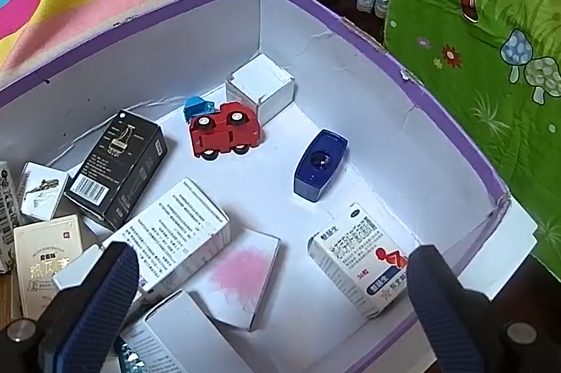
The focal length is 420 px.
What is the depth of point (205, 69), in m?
0.342
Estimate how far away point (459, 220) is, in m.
0.250
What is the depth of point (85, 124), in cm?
30.0
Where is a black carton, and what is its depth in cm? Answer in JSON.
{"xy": [117, 170], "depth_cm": 28.1}
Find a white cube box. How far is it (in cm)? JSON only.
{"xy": [261, 89], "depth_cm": 33.0}
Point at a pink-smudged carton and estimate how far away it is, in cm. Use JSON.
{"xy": [241, 279], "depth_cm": 24.9}
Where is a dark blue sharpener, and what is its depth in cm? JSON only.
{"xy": [321, 163], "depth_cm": 31.1}
